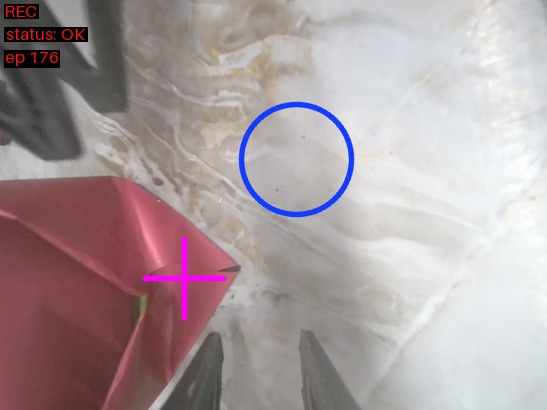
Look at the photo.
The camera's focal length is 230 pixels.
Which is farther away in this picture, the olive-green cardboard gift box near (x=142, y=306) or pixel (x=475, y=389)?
The olive-green cardboard gift box near (x=142, y=306) is the more distant one.
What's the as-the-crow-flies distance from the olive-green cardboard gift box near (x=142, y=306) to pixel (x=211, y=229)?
About 2.2 inches.
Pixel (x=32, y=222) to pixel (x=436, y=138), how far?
Looks like 5.9 inches.
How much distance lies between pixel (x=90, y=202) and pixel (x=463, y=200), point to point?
That's roughly 6.1 inches.
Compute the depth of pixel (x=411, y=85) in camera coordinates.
About 3.0 inches from the camera.
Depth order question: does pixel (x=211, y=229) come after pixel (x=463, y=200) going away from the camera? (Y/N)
Y
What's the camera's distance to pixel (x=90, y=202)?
Looks like 4.4 inches.
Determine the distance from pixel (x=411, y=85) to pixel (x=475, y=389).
Around 3.7 inches, point to point.
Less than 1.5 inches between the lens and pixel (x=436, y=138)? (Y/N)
N
